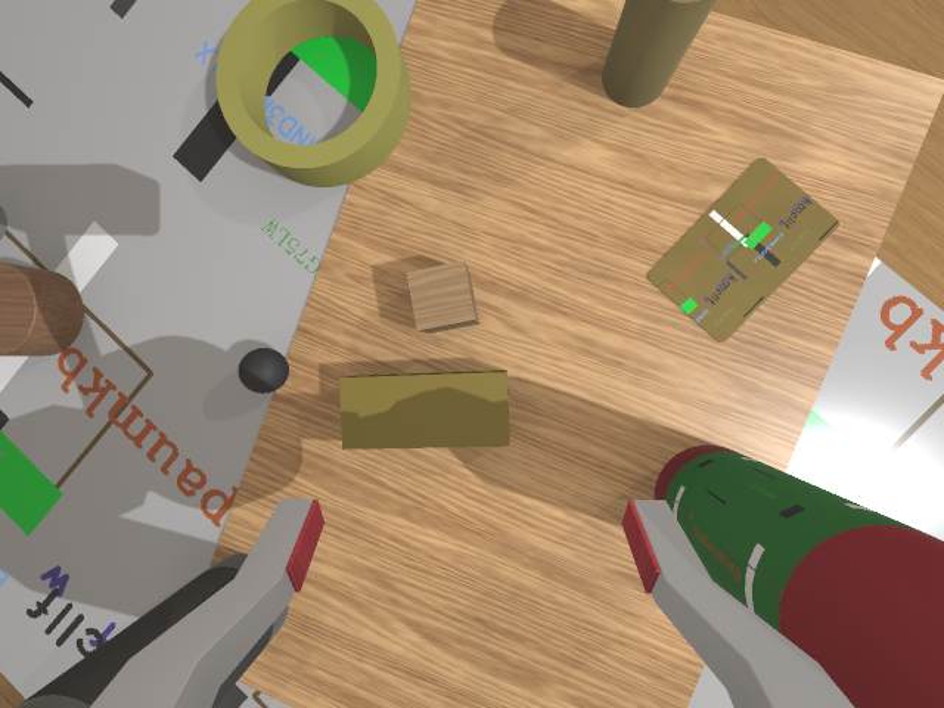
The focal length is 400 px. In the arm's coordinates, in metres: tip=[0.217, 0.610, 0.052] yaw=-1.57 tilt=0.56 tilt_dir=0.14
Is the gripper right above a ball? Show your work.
Ball: at (263, 370)
Going straight down, the gripper lands at: (489, 438)
Gap right in the picture ≈ -0.119 m
Gap up in the picture ≈ 0.038 m
Picture right, in the arm's axes = (cos(yaw), sin(yaw)) = (cos(-1.57), sin(-1.57)) = (0.001, -1.000)
Picture up, in the arm's axes = (-sin(yaw), cos(yaw)) = (1.000, 0.001)
Move = gap right * picture right + gap up * picture up = -0.119 * (0.001, -1.000) + 0.038 * (1.000, 0.001) = (0.038, 0.119) m
Goal = tip + move = (0.217, 0.610) + (0.038, 0.119) = (0.255, 0.729) m
Distance to move = sqrt(0.038^2 + 0.119^2) = 0.125 m
Lined up (within 0.02 m)? 0.125 >= 0.02, so no
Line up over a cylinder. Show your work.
Cylinder: at (649, 47)
Going straight down, the gripper lands at: (489, 438)
Gap right in the picture ≈ 0.071 m
Gap up in the picture ≈ 0.183 m
Picture right, in the arm's axes = (cos(yaw), sin(yaw)) = (cos(-1.57), sin(-1.57)) = (0.001, -1.000)
Picture up, in the arm's axes = (-sin(yaw), cos(yaw)) = (1.000, 0.001)
Move = gap right * picture right + gap up * picture up = 0.071 * (0.001, -1.000) + 0.183 * (1.000, 0.001) = (0.183, -0.071) m
Goal = tip + move = (0.217, 0.610) + (0.183, -0.071) = (0.400, 0.539) m
Distance to move = sqrt(0.183^2 + (-0.071)^2) = 0.196 m
Already lined up (within 0.02 m)? 0.196 >= 0.02, so no
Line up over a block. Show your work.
Block: at (425, 410)
Going straight down, the gripper lands at: (489, 438)
Gap right in the picture ≈ -0.032 m
Gap up in the picture ≈ 0.019 m
Picture right, in the arm's axes = (cos(yaw), sin(yaw)) = (cos(-1.57), sin(-1.57)) = (0.001, -1.000)
Picture up, in the arm's axes = (-sin(yaw), cos(yaw)) = (1.000, 0.001)
Move = gap right * picture right + gap up * picture up = -0.032 * (0.001, -1.000) + 0.019 * (1.000, 0.001) = (0.019, 0.032) m
Goal = tip + move = (0.217, 0.610) + (0.019, 0.032) = (0.236, 0.642) m
Distance to move = sqrt(0.019^2 + 0.032^2) = 0.037 m
Already lined up (within 0.02 m)? 0.037 >= 0.02, so no
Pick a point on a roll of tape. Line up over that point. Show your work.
Roll of tape: at (263, 53)
Going straight down, the gripper lands at: (489, 438)
Gap right in the picture ≈ -0.128 m
Gap up in the picture ≈ 0.215 m
Picture right, in the arm's axes = (cos(yaw), sin(yaw)) = (cos(-1.57), sin(-1.57)) = (0.001, -1.000)
Picture up, in the arm's axes = (-sin(yaw), cos(yaw)) = (1.000, 0.001)
Move = gap right * picture right + gap up * picture up = -0.128 * (0.001, -1.000) + 0.215 * (1.000, 0.001) = (0.215, 0.128) m
Goal = tip + move = (0.217, 0.610) + (0.215, 0.128) = (0.432, 0.738) m
Distance to move = sqrt(0.215^2 + 0.128^2) = 0.250 m
Already lined up (within 0.02 m)? 0.250 >= 0.02, so no
